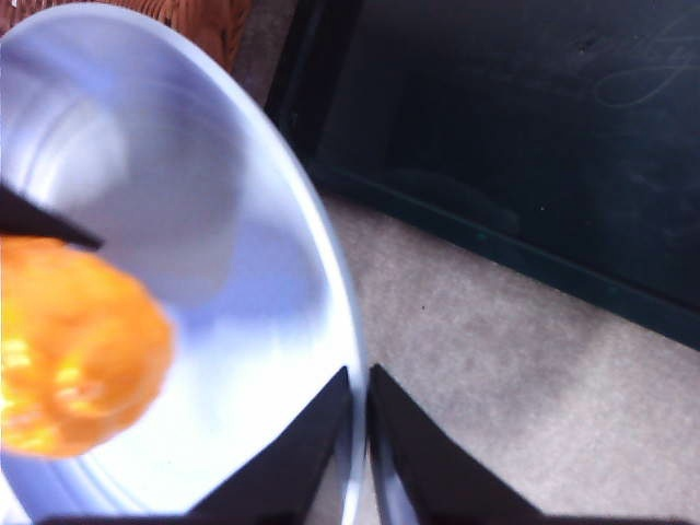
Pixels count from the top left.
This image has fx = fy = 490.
What's the distance between point <546, 492> and point <224, 140>? Use cm. Reply in plain English.
=> That's roughly 16.7 centimetres.
Find which of the plate located at <230, 219> and point <546, 492> lies farther from the camera. Reply in plain English.
=> Point <546, 492> sits farther back.
In this image, which is closer: point <616, 279> or point <243, 471>? Reply in plain English.
=> Point <243, 471>, it seems.
Could you estimate how far point <224, 140> is from the camera? Use cm. Reply in plain English.
=> It's about 13.6 centimetres away.
Could you estimate how far point <58, 104> is from the camera? Use cm. Reply in plain English.
=> About 16.2 centimetres.
distance camera point <561, 207>
Use cm. Reply in plain English.
=> Roughly 18.1 centimetres.
